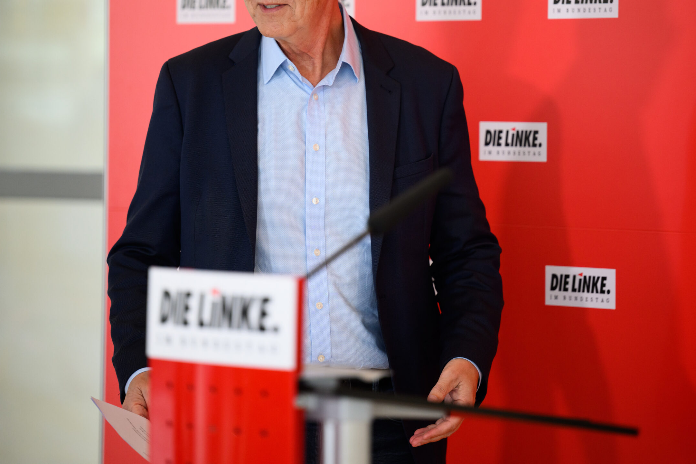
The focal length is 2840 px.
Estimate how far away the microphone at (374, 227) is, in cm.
346.3
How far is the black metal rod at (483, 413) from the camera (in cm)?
317.1
